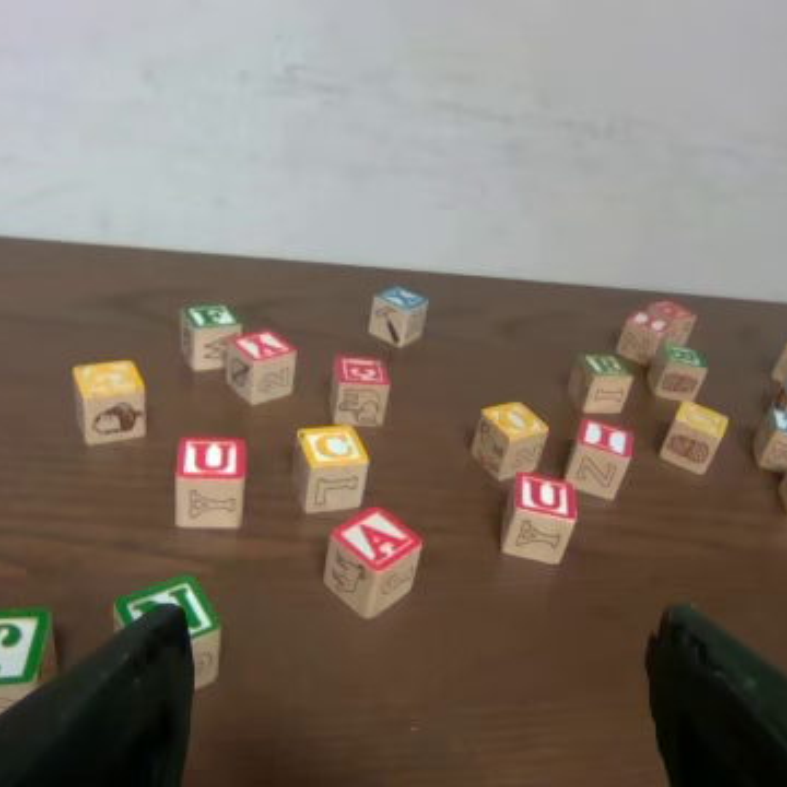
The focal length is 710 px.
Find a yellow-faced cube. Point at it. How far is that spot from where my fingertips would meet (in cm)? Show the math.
Where the fingertips would meet: at (408, 646), depth ≈ 9.5 cm
Yellow-faced cube: at (112, 414), depth ≈ 36.0 cm
Forward = object depth - fingertip depth = 36.0 - 9.5 = 26.5 cm
Right of the fingertips ≈ -15.3 cm
Down from the fingertips ≈ -2.4 cm
Distance = √(forward² + right² + down²) = √(26.5² + (-15.3)² + (-2.4)²) = 30.7 cm
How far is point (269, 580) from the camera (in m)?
0.31
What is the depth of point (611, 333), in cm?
60.4
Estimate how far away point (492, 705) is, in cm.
28.0
